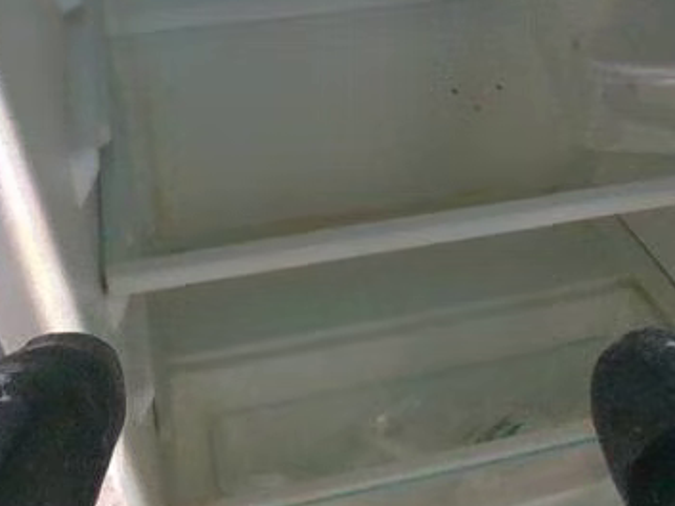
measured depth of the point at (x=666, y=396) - 8.5 centimetres.
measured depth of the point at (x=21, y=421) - 7.1 centimetres.
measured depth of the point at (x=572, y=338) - 59.0 centimetres.
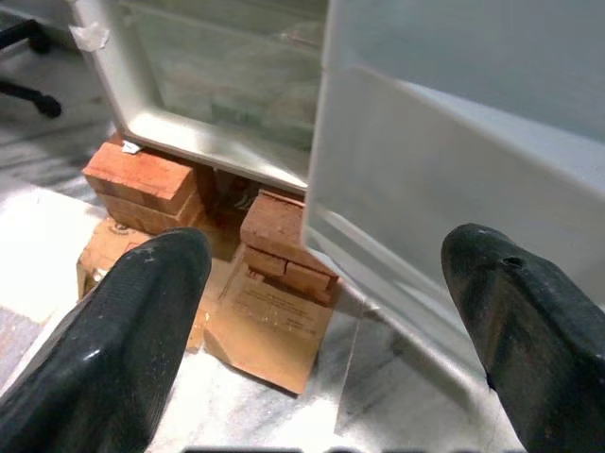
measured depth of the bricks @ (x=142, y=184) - 75.4 centimetres.
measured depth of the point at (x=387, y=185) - 41.8 centimetres.
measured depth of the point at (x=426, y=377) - 77.4 centimetres.
